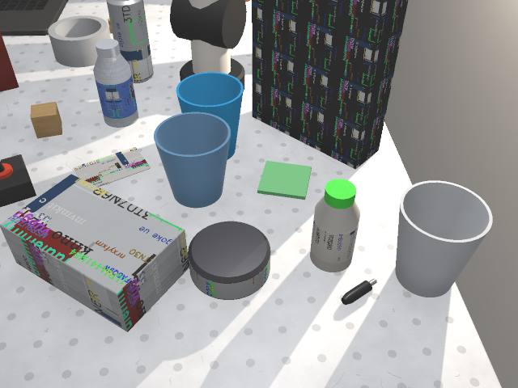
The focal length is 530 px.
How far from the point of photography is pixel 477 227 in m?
0.511

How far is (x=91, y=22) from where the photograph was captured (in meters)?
0.924

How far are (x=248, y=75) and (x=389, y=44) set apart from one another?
32.2cm

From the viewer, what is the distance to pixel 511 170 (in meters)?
1.083

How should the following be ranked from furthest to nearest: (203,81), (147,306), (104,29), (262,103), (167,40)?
(167,40) → (104,29) → (262,103) → (203,81) → (147,306)

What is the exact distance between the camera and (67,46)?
0.864 meters

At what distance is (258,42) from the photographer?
2.276 ft

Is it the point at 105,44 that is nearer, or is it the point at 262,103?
the point at 105,44

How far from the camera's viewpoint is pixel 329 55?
62.4cm

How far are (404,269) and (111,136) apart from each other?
44.2 cm

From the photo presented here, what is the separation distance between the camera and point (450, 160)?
1.378 meters

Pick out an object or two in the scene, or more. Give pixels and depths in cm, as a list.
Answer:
- card [112,167]: 69.0 cm
- tile [285,179]: 66.7 cm

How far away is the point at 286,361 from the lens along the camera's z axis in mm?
484

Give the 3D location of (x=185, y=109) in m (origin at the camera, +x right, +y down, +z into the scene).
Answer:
(-0.089, -0.103, 0.644)

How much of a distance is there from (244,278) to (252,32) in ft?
1.126

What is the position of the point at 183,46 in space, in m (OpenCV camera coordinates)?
(-0.136, -0.265, 0.949)

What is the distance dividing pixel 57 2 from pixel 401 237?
34.85 inches
